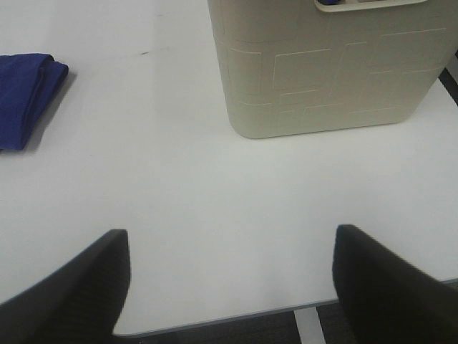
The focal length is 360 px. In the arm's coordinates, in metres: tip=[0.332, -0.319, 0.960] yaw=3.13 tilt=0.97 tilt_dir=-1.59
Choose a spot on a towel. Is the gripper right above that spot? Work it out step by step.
Towel: at (31, 77)
Going straight down, the gripper lands at: (222, 340)
Gap right in the picture ≈ -0.212 m
Gap up in the picture ≈ 0.266 m
Picture right, in the arm's axes = (cos(yaw), sin(yaw)) = (cos(3.13), sin(3.13)) = (-1.000, 0.012)
Picture up, in the arm's axes = (-sin(yaw), cos(yaw)) = (-0.012, -1.000)
Move = gap right * picture right + gap up * picture up = -0.212 * (-1.000, 0.012) + 0.266 * (-0.012, -1.000) = (0.209, -0.269) m
New position = tip + move = (0.332, -0.319) + (0.209, -0.269) = (0.541, -0.588) m
Length of the move = sqrt(0.209^2 + (-0.269)^2) = 0.341 m
Lined up (within 0.02 m)? 0.341 >= 0.02, so no
